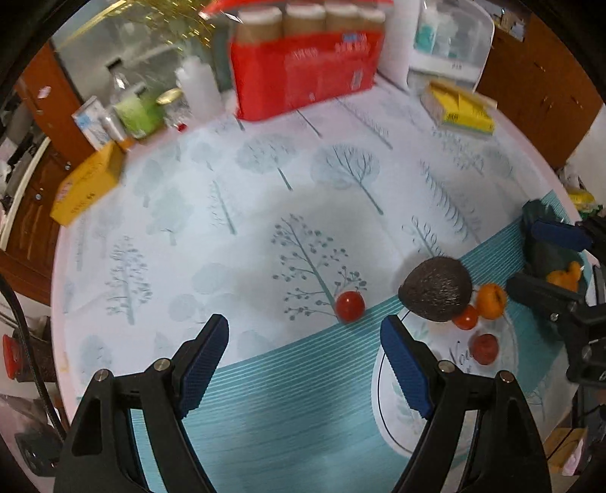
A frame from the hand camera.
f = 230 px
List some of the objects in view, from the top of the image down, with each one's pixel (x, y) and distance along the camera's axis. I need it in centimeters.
- white plastic bottle: [196, 79], 26.9 cm
- yellow box: [448, 105], 28.2 cm
- glass jar: [177, 112], 32.9 cm
- dark brown avocado: [439, 289], 16.5 cm
- small orange fruit: [491, 300], 17.8 cm
- red cherry tomato: [350, 306], 19.3 cm
- red cherry tomato: [468, 319], 18.0 cm
- red cherry tomato: [484, 347], 16.5 cm
- white plate: [401, 426], 16.4 cm

